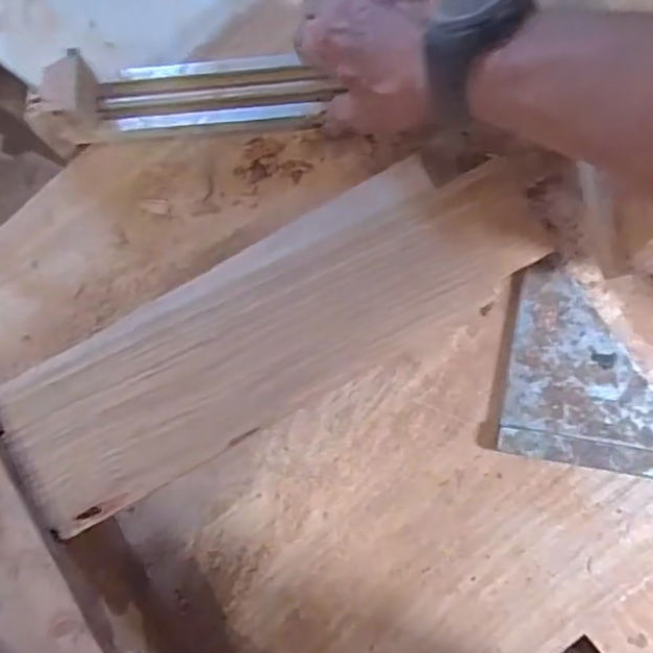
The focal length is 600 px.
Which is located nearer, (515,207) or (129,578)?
(515,207)

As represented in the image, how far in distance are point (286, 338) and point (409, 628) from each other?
0.248 meters

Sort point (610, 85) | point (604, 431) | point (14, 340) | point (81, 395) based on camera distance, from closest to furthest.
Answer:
point (610, 85), point (81, 395), point (604, 431), point (14, 340)

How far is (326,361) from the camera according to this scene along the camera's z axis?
402mm

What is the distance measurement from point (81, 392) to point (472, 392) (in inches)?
11.15

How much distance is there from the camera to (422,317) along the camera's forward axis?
403 millimetres

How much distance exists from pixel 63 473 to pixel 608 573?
0.399 m

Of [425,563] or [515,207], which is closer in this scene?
[515,207]

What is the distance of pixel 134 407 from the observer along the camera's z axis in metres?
0.400

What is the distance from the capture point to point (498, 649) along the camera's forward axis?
17.46 inches

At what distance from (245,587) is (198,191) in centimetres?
31.9

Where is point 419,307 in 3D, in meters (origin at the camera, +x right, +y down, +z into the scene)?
(0.061, -0.011, 0.403)

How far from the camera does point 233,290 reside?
15.89 inches

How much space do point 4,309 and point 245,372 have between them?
0.789ft

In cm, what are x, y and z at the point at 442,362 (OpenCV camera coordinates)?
(8.9, 2.9, 46.7)

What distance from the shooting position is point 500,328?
0.464 m

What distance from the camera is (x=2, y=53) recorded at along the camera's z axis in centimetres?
54.6

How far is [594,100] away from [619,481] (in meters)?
0.295

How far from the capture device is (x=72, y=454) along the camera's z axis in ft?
1.293

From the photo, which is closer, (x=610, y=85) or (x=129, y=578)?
(x=610, y=85)

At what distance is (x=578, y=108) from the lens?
0.931ft

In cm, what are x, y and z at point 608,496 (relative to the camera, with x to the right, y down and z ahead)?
(21.2, 12.8, 44.7)

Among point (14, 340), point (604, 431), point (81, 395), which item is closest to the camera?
point (81, 395)
